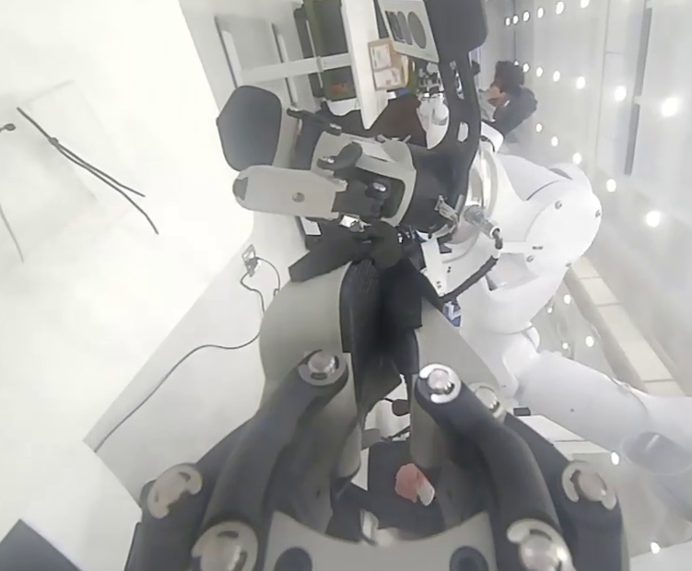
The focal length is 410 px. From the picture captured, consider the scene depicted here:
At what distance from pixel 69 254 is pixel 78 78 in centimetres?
14.8

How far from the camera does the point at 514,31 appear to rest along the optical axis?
19.012 ft

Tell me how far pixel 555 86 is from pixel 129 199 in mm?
7055

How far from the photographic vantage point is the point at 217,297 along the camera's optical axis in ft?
5.703

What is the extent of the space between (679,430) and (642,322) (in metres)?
6.008

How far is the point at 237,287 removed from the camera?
6.147 ft

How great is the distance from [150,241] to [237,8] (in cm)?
207.9

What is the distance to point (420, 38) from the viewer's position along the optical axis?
0.700 ft

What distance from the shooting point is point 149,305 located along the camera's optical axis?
16.53 inches

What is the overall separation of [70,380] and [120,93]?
25.8cm

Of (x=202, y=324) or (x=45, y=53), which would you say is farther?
(x=202, y=324)

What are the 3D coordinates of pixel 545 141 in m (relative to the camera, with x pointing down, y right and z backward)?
(-2.267, 3.171, -6.055)

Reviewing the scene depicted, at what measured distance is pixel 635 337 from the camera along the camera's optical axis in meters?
5.147

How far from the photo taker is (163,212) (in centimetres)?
44.9

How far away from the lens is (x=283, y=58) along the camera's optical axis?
97.62 inches

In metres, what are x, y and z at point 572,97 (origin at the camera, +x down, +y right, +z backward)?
(-2.844, 3.447, -5.759)

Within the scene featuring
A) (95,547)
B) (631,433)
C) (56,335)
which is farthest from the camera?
(95,547)

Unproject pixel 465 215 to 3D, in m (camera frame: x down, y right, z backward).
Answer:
(-0.048, 0.085, -0.273)

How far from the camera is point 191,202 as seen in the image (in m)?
0.493

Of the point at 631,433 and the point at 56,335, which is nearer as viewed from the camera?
the point at 56,335

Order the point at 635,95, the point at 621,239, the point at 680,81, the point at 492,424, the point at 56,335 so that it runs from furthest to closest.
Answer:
the point at 621,239
the point at 635,95
the point at 680,81
the point at 56,335
the point at 492,424

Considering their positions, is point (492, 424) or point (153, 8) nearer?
point (492, 424)

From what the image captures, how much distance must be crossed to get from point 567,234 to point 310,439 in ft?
0.936
